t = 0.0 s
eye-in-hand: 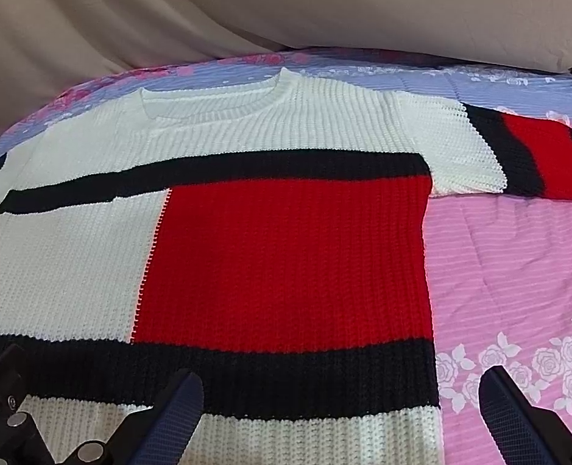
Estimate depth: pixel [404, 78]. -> Approx. 47.4 centimeters.
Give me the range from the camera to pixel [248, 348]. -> Approx. 23.5 centimeters.
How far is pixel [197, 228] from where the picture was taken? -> Approx. 30.9 centimeters.
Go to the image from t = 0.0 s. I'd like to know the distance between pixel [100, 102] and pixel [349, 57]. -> Approx. 41.0 centimeters.
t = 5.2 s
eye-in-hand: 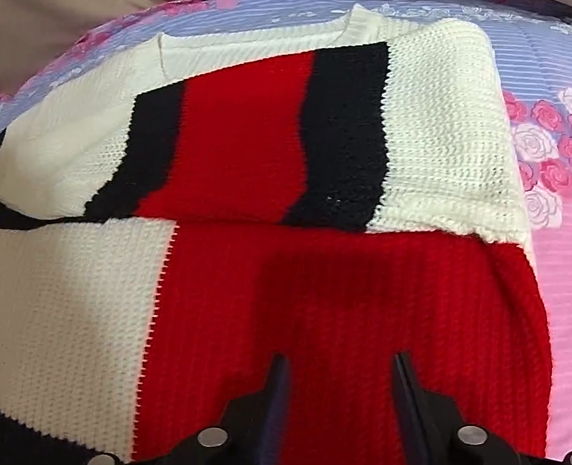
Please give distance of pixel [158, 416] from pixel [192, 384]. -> Approx. 2.7 centimeters.
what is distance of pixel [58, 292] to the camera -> Approx. 22.8 centimeters.
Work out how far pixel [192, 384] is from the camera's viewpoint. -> Approx. 17.9 centimeters.
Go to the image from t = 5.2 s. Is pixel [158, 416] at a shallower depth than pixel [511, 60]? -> Yes.
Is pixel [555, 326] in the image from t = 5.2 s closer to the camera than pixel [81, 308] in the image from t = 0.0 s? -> Yes.
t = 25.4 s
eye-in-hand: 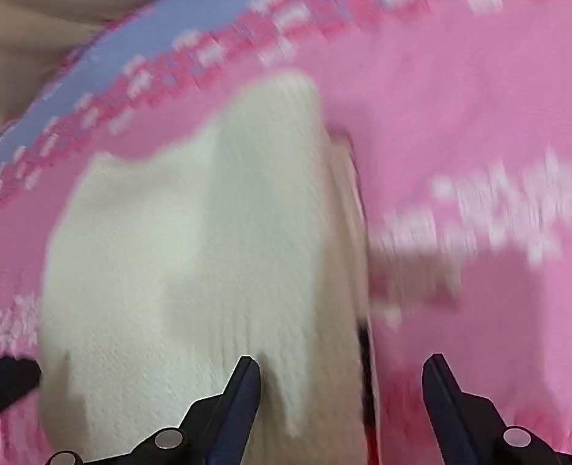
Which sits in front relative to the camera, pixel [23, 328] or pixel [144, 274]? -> Pixel [144, 274].
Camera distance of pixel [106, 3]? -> Approx. 55.2 centimeters.
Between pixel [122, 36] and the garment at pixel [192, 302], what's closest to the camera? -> The garment at pixel [192, 302].
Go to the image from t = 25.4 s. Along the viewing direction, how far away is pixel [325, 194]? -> Approx. 15.4 centimeters.
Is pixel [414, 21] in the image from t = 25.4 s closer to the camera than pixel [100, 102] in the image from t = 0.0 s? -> Yes.
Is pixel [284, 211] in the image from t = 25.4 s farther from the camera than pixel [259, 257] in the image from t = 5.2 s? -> No.
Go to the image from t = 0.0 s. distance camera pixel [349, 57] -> Approx. 56.8 centimeters.
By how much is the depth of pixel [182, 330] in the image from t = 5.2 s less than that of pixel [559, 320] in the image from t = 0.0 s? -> 3.3 centimeters.
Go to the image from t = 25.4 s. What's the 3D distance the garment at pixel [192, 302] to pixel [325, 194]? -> Approx. 7.7 centimeters.
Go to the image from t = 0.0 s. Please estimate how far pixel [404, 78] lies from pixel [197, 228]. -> Approx. 35.6 centimeters.
